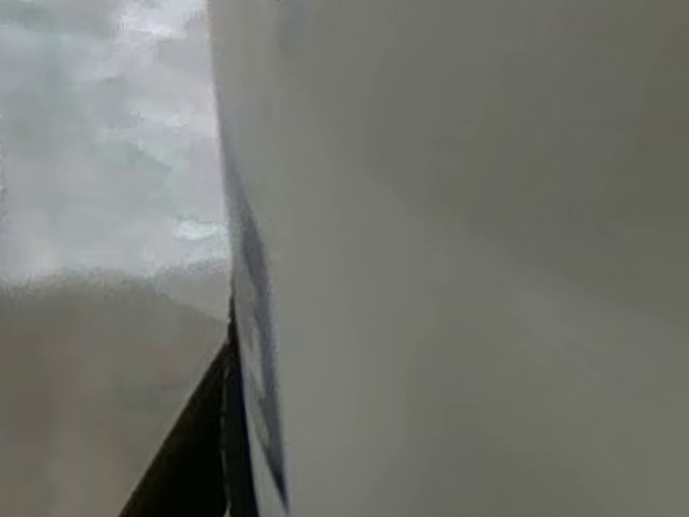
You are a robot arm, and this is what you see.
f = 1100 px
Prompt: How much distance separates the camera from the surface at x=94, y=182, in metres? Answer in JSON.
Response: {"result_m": 0.308}

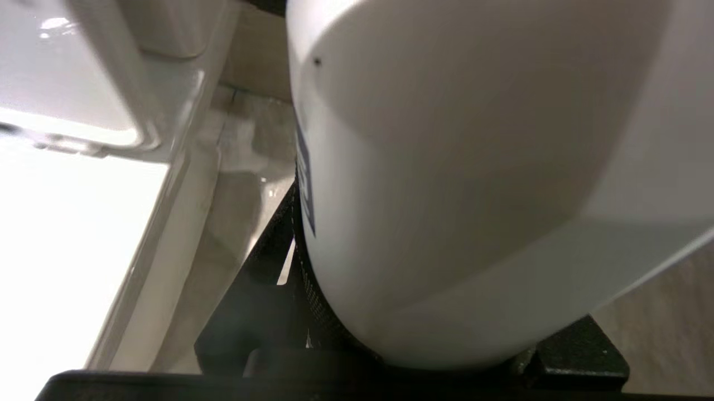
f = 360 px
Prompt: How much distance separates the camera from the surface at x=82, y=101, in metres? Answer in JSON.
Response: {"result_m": 0.228}

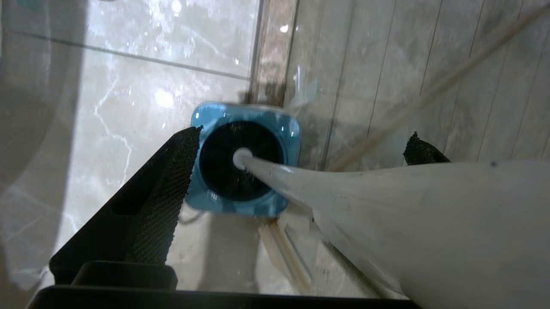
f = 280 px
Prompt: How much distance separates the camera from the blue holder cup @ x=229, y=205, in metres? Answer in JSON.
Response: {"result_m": 0.267}

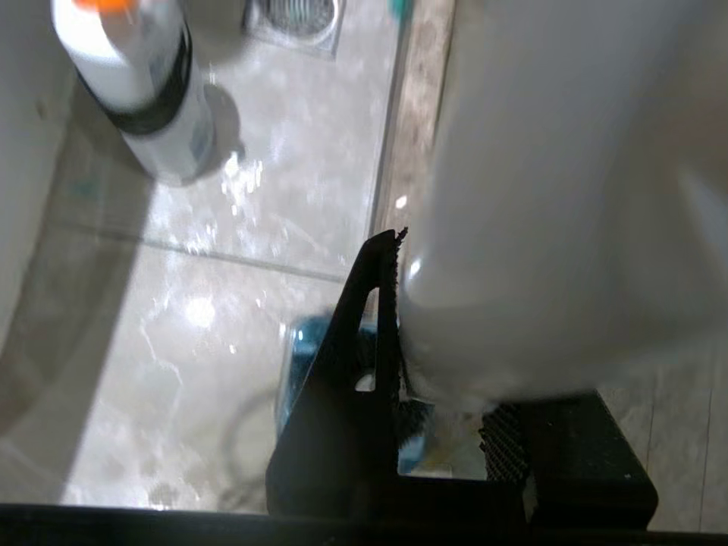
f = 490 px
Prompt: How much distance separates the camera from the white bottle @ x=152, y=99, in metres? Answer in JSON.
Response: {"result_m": 0.331}

